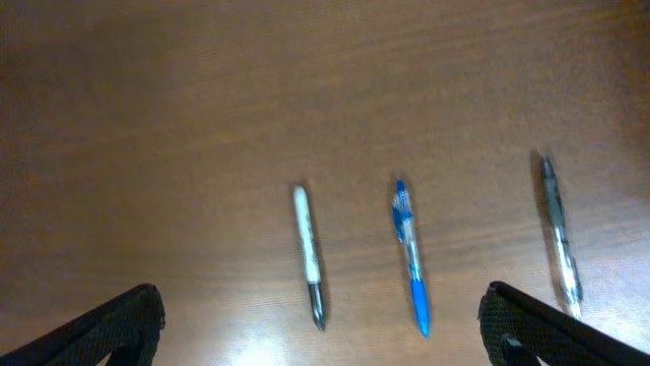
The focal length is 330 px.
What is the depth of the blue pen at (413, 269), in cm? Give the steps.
Real span ≈ 14.2 cm
Opposite edges: (396, 182), (427, 337)
Apparent span = √((427 − 396)² + (337 − 182)²) = 158 px
Depth = focal length × real span / apparent span = 330 × 14.2 / 158 = 29.7 cm
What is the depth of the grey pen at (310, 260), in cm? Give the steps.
Real span ≈ 14.1 cm
Opposite edges: (299, 185), (321, 331)
Apparent span = √((321 − 299)² + (331 − 185)²) = 148 px
Depth = focal length × real span / apparent span = 330 × 14.1 / 148 = 31.4 cm
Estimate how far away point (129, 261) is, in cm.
33.9
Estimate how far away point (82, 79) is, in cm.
31.8
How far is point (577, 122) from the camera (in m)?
0.26
